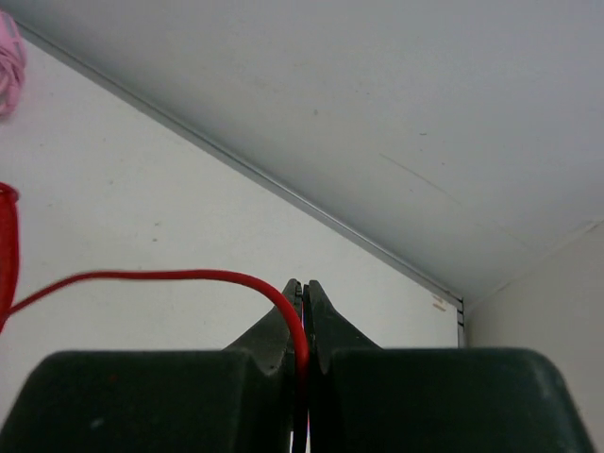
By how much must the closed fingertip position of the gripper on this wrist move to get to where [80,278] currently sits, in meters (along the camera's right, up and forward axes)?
(-0.258, -0.034, 0.275)

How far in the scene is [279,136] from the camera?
2.194 feet

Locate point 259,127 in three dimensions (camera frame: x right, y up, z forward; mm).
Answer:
(-85, 182, 668)

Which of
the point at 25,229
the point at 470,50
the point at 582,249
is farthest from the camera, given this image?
the point at 582,249

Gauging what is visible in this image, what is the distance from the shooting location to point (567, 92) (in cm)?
51.1

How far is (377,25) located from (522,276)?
531mm

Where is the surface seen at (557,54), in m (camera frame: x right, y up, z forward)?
(0.333, 0.232, 0.487)

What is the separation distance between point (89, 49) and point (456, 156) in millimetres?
666

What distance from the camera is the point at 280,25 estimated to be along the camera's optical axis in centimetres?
55.2

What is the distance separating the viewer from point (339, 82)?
1.916 ft

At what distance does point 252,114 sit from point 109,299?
0.388m

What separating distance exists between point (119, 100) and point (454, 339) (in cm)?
71.4

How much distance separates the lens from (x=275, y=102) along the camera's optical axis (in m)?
0.631

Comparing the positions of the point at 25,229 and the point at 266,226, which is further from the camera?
the point at 266,226

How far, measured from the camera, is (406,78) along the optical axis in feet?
1.821

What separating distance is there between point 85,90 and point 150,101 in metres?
0.111

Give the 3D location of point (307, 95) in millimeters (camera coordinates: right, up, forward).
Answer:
(1, 220, 610)

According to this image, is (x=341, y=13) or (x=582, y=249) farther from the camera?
(x=582, y=249)

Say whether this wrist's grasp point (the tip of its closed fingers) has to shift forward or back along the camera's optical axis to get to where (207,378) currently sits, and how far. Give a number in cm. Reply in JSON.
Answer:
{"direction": "back", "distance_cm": 11.6}

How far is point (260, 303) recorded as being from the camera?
0.517m

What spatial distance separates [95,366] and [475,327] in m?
0.834

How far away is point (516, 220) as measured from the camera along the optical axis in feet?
2.141

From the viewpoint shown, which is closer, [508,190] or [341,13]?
[341,13]

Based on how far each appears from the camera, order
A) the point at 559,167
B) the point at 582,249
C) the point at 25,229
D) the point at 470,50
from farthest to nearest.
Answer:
1. the point at 582,249
2. the point at 559,167
3. the point at 470,50
4. the point at 25,229

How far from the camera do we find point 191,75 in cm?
63.7

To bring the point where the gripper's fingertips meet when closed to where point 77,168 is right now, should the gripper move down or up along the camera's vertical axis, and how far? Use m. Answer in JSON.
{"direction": "up", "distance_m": 0.106}

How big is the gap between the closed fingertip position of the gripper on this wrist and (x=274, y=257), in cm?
43.2
